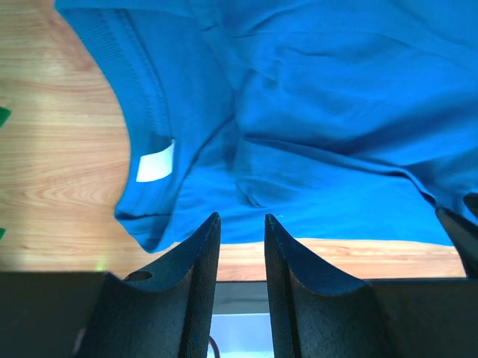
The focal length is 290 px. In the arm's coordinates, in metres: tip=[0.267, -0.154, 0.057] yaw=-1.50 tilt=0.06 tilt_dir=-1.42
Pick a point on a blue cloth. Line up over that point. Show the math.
Blue cloth: at (324, 115)
Spot straight below the gripper: (239, 181)
Error right in the picture ~ 0.045 m
Error up in the picture ~ 0.034 m
Picture right, in the arm's axes = (cos(yaw), sin(yaw)) = (cos(-1.50), sin(-1.50)) = (0.071, -0.997)
Picture up, in the arm's axes = (-sin(yaw), cos(yaw)) = (0.997, 0.071)
Move = error right * picture right + error up * picture up = 0.045 * (0.071, -0.997) + 0.034 * (0.997, 0.071) = (0.037, -0.042) m
Target = tip + move = (0.267, -0.154) + (0.037, -0.042) = (0.304, -0.196) m
Length of the move = sqrt(0.037**2 + (-0.042)**2) = 0.056 m
Lined up before the move (within 0.02 m)? 0.056 >= 0.02, so no
